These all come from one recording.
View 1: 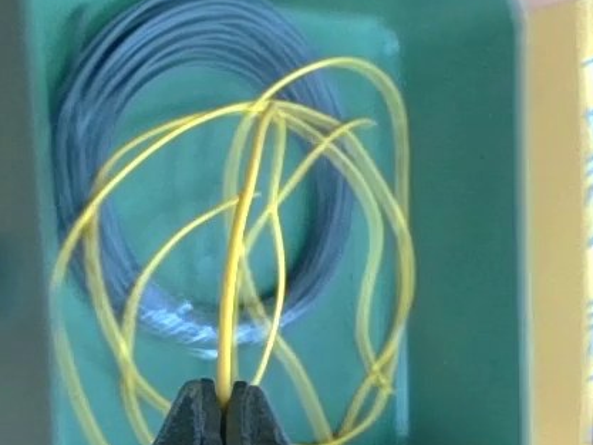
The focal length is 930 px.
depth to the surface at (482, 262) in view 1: 35.0 cm
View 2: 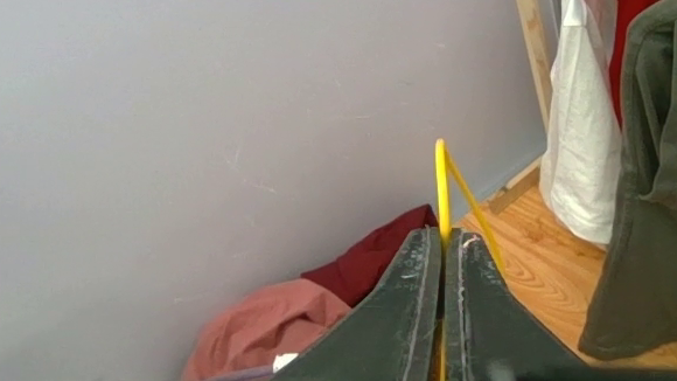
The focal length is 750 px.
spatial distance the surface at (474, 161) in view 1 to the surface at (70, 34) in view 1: 15.6 cm
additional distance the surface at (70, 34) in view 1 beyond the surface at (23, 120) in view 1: 7.7 cm
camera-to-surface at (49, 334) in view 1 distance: 20.3 cm
